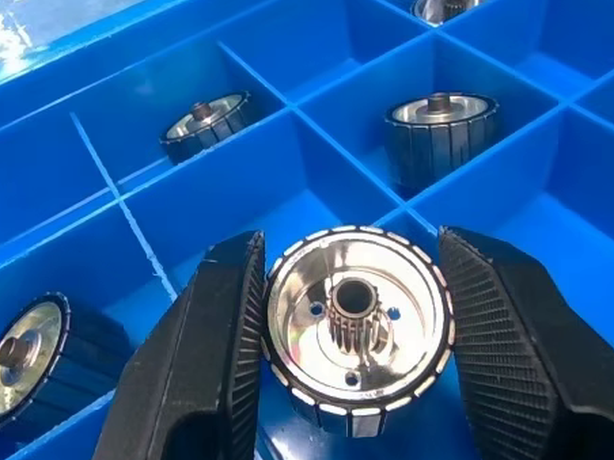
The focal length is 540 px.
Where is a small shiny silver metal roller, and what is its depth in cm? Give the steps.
Pixel: (357, 327)
Endpoints: (286, 251), (425, 390)
Size in the image = sqrt((425 - 286)**2 + (390 - 251)**2) = 197 px
Real size ~ 3.5 cm
Depth = focal length * real size / size in the image = 540 * 3.5 / 197 = 9.6 cm
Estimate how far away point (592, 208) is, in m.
0.15
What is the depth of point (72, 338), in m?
0.12
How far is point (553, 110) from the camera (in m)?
0.14
